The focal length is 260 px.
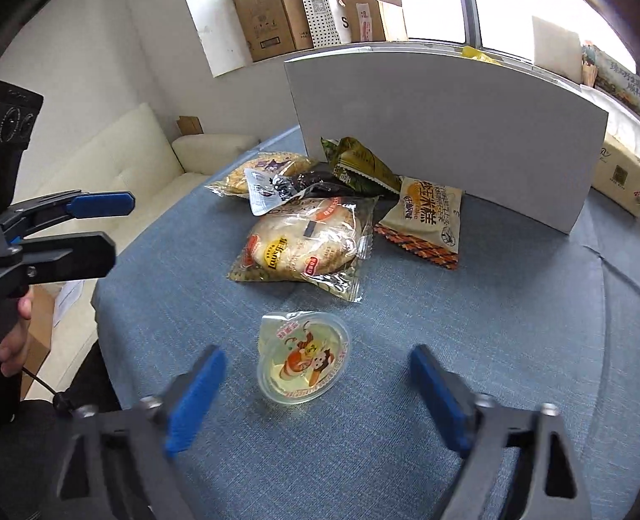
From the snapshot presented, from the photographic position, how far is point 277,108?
0.649 m

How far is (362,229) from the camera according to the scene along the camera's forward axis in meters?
0.166

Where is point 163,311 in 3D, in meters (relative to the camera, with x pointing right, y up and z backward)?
(-0.123, -0.038, -0.173)

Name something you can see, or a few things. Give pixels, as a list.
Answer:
- tissue box [621,177]
- small clear jelly cup [303,359]

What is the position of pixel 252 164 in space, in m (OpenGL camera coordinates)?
(-0.075, 0.108, -0.269)

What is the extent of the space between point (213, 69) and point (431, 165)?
2.913ft

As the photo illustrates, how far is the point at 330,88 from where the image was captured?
197mm

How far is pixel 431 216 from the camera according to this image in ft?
0.532

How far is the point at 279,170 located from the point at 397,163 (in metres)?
0.114

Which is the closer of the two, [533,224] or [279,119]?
[533,224]

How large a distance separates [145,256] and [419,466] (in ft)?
0.962

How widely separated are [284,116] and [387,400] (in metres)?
0.745

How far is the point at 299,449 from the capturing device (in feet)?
0.322

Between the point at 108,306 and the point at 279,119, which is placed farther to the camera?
the point at 279,119

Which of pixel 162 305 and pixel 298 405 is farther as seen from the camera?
pixel 162 305

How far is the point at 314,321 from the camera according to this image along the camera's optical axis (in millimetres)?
106

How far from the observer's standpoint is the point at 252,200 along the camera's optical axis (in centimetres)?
18.5

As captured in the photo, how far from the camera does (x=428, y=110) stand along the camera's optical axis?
0.165 meters
